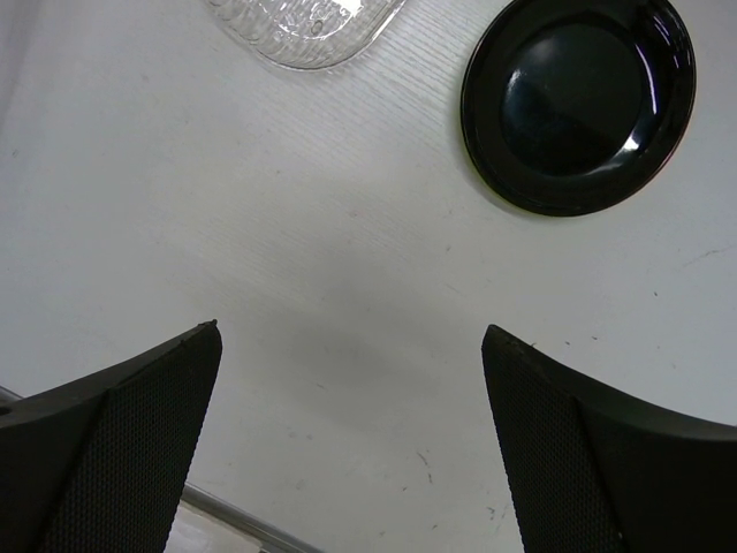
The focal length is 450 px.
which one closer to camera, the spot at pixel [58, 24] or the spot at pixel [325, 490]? the spot at pixel [58, 24]
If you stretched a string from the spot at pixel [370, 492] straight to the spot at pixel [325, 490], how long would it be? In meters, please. roughly 0.042 meters
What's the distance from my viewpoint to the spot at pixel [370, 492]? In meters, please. roughly 0.418 meters
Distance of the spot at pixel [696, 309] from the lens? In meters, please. roughly 0.357 meters
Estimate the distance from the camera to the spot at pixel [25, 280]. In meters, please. roughly 0.374 meters
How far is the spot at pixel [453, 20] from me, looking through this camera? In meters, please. roughly 0.308 meters
